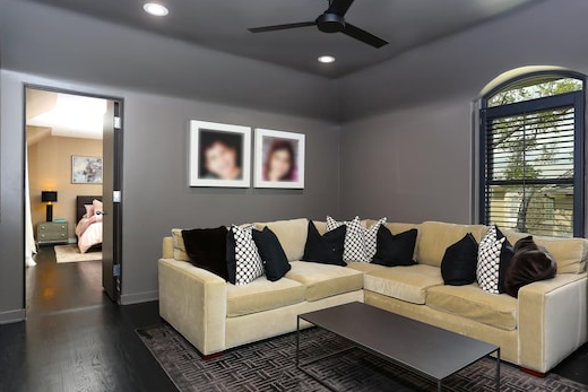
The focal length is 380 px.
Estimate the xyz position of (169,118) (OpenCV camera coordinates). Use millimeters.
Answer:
(-1389, -866, 4366)

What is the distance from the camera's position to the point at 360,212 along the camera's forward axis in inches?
213

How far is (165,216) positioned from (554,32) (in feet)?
13.4

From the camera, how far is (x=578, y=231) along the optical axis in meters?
3.26

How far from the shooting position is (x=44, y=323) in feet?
11.5

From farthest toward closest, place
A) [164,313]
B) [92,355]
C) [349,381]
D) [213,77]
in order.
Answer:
[213,77] → [164,313] → [92,355] → [349,381]

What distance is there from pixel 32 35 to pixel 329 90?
322 centimetres

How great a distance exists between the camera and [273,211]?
202 inches

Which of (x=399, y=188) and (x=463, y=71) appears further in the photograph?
(x=399, y=188)

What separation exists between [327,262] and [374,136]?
2.14m

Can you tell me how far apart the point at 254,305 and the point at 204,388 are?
2.33ft

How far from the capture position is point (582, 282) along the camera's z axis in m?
2.76

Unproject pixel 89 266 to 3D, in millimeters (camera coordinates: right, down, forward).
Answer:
(-3229, 1120, 6152)

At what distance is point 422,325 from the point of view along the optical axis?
2381mm

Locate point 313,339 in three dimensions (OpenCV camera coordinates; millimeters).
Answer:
(165, 1184, 3087)

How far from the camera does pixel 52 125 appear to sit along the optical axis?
299 inches

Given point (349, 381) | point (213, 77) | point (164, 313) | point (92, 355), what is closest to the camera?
point (349, 381)

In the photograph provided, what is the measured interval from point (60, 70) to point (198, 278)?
7.96ft

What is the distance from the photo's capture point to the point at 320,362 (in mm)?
2669

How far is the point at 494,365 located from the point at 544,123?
91.4 inches

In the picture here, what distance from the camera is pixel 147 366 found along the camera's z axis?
2.63 meters

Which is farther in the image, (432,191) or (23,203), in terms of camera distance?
(432,191)

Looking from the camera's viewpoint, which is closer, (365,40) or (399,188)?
(365,40)
